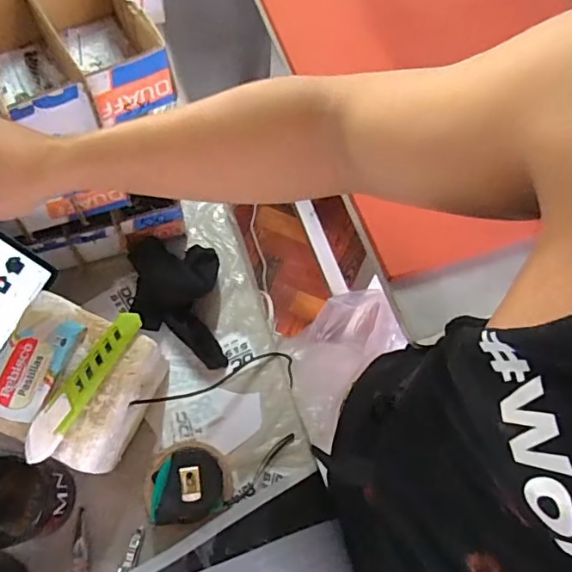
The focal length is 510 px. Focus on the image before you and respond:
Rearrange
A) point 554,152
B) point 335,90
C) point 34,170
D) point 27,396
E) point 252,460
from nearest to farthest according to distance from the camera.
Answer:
point 554,152, point 335,90, point 34,170, point 27,396, point 252,460

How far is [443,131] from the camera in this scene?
273mm

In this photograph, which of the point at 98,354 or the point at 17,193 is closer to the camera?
the point at 17,193

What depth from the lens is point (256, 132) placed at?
1.212 ft

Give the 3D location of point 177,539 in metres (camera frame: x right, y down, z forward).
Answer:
(-0.111, 0.260, 0.525)

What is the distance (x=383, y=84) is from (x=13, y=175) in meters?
0.280

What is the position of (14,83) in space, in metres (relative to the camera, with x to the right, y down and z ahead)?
(-0.296, -0.220, 0.559)

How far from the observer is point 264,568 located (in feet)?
1.574

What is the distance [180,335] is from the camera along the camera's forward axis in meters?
0.615

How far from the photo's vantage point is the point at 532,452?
0.755 feet

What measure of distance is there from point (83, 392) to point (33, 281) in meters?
0.135

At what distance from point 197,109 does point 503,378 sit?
10.73 inches

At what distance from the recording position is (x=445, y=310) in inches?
21.57

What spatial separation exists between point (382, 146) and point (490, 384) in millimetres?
149

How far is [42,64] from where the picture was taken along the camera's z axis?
1.876 ft

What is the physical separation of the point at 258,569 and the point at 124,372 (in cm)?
22.6

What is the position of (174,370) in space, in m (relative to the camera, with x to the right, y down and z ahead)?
(-0.134, 0.101, 0.616)

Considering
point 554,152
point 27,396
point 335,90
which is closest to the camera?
point 554,152

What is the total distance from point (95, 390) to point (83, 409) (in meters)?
0.020

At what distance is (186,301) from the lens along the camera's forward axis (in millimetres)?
623

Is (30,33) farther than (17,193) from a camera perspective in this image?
Yes

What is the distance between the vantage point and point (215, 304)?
2.100 ft
